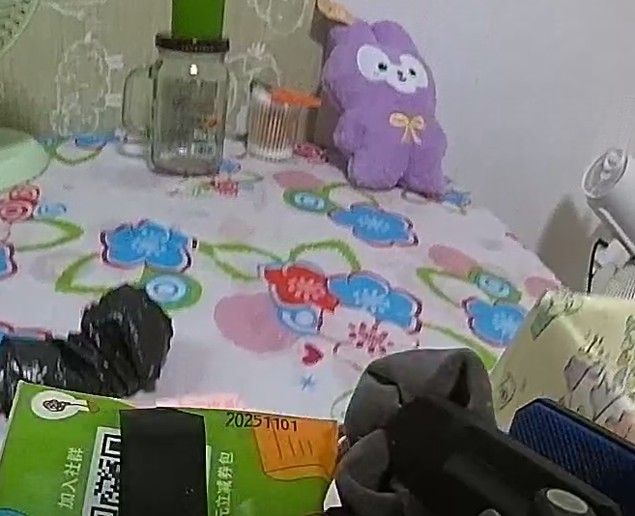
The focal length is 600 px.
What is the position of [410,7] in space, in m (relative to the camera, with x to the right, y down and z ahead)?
(0.135, -0.321, 0.718)

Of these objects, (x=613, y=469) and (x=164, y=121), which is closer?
(x=613, y=469)

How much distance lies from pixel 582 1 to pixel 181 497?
0.924 m

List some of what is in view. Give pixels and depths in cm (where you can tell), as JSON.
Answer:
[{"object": "black plastic bag", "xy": [87, 349], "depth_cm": 28.1}, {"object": "green tissue pack", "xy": [155, 503], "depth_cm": 10.0}, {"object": "glass jar", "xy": [193, 107]}, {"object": "small container", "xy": [275, 127], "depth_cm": 65.4}, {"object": "purple plush", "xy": [387, 107], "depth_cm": 63.6}, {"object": "floral table", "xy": [48, 262], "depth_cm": 39.7}]

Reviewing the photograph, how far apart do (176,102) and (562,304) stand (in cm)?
40.9

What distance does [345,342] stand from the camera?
1.245ft

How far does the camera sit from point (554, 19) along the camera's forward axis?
78.6 centimetres

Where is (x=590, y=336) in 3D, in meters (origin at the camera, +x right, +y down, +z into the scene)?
(0.149, 0.035, 0.296)

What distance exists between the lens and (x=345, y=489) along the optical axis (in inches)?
4.44

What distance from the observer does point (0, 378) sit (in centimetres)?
24.9

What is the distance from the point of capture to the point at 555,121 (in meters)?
0.867

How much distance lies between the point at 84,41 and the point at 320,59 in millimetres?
282

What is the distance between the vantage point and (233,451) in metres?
0.114

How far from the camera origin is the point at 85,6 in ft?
1.952

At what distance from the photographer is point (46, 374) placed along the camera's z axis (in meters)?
0.257

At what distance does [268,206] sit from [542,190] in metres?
0.564

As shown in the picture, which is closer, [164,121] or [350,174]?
[164,121]

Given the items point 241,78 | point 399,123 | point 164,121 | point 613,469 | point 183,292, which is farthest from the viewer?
point 241,78
